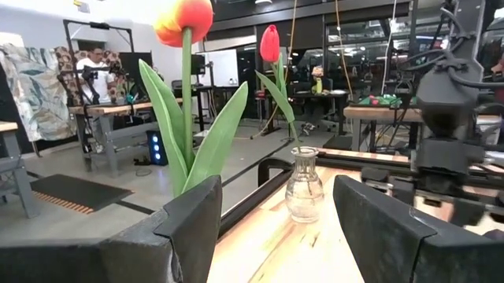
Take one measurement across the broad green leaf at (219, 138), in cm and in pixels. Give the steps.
Physical span ≈ 1.3 cm
Edges: (207, 134), (231, 143)
Apparent span = √((231 − 207)² + (143 − 134)²) = 26 px
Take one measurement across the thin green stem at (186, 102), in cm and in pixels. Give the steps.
Physical span ≈ 7.2 cm
Edges: (186, 27), (187, 169)
Apparent span = √((187 − 186)² + (169 − 27)²) = 142 px
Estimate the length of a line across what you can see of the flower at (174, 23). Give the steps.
Physical span ≈ 2.9 cm
Edges: (154, 23), (211, 23)
Apparent span = 211 − 154 = 57 px
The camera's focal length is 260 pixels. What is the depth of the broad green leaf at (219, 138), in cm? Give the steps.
Distance from the camera = focal length × physical span / apparent span = 260 × 1.3 / 26 = 13.0 cm
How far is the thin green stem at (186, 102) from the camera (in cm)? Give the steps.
Distance from the camera = focal length × physical span / apparent span = 260 × 7.2 / 142 = 13.2 cm
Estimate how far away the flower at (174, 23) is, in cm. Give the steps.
Distance from the camera = focal length × physical span / apparent span = 260 × 2.9 / 57 = 13.2 cm
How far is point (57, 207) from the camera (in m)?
2.39
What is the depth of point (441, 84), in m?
0.30
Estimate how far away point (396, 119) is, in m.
1.82
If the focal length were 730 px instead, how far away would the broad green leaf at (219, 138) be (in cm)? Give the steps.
Distance from the camera = focal length × physical span / apparent span = 730 × 1.3 / 26 = 36.5 cm
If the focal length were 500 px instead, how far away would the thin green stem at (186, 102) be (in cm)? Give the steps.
Distance from the camera = focal length × physical span / apparent span = 500 × 7.2 / 142 = 25.4 cm
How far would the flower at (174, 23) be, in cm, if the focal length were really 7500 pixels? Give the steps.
Distance from the camera = focal length × physical span / apparent span = 7500 × 2.9 / 57 = 381.6 cm
